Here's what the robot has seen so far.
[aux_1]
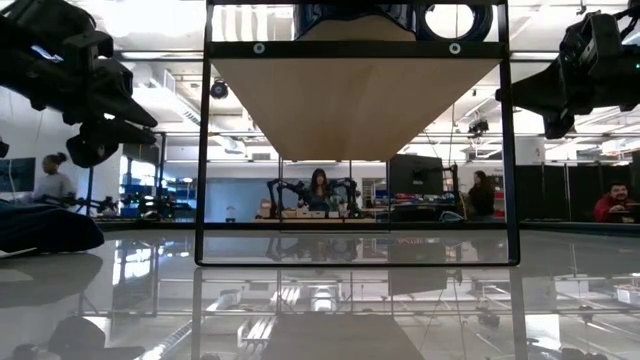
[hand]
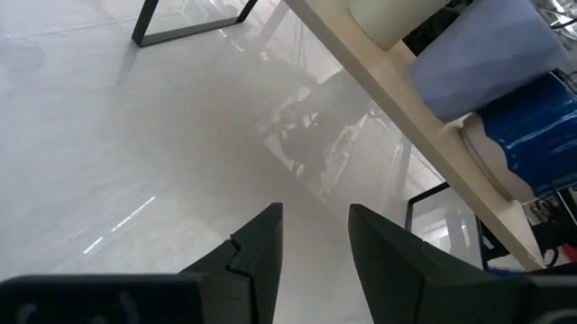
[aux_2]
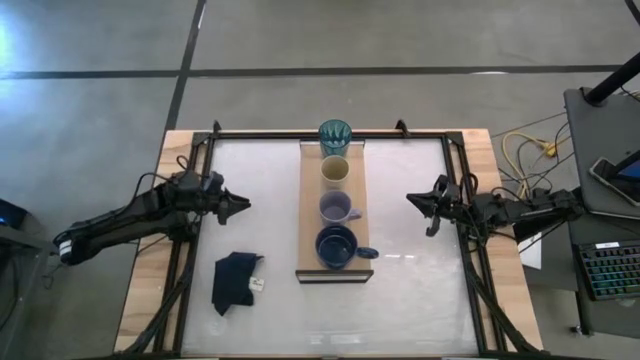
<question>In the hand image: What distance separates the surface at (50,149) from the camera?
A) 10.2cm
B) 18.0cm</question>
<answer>B</answer>
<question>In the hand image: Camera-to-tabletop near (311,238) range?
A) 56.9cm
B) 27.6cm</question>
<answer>B</answer>
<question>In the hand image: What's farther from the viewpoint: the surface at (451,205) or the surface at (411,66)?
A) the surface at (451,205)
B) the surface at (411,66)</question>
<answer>A</answer>
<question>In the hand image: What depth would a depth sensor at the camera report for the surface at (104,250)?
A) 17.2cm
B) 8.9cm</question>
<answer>A</answer>
